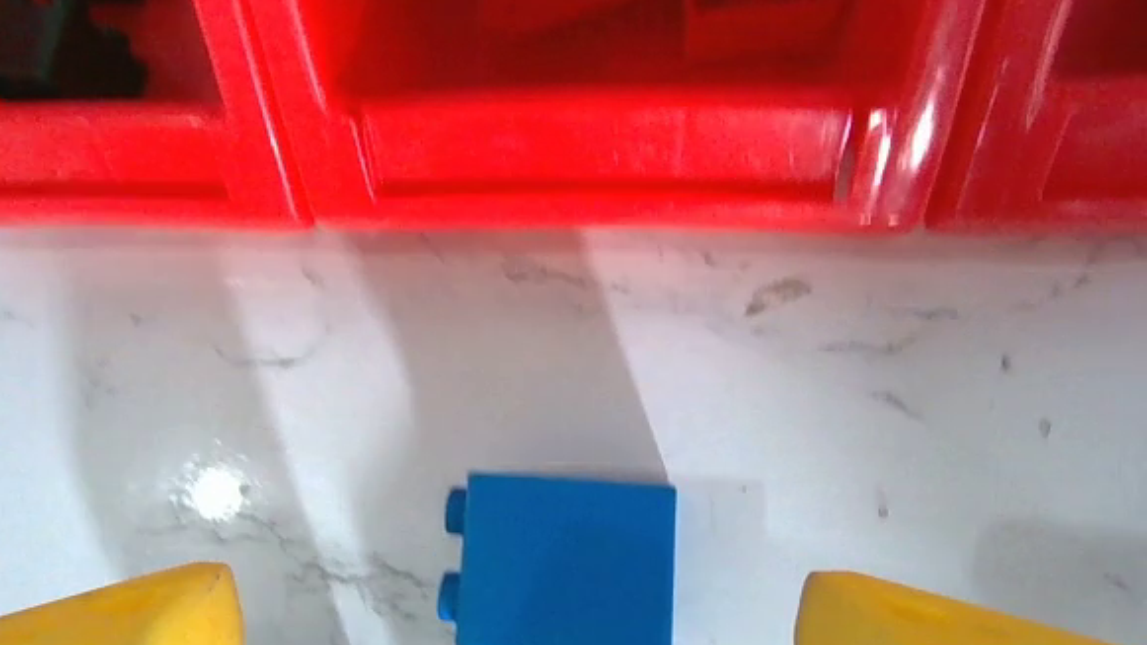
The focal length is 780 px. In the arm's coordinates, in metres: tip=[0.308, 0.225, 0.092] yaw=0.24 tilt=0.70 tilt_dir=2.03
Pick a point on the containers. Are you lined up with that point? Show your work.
Containers: at (575, 146)
Spot straight below the gripper: (567, 577)
Gap right in the image ≈ 0.004 m
Gap up in the image ≈ 0.078 m
Image right, in the arm's axes = (cos(yaw), sin(yaw)) = (cos(0.24), sin(0.24)) = (0.971, 0.238)
Image up, in the arm's axes = (-sin(yaw), cos(yaw)) = (-0.238, 0.971)
Move = gap right × image right + gap up × image up = 0.004 × (0.971, 0.238) + 0.078 × (-0.238, 0.971) = (-0.015, 0.077) m
New position = tip + move = (0.308, 0.225) + (-0.015, 0.077) = (0.293, 0.302) m
Length of the move = √((-0.015)² + 0.077²) = 0.078 m
Lined up (within 0.02 m)? 0.078 ≥ 0.02, so no
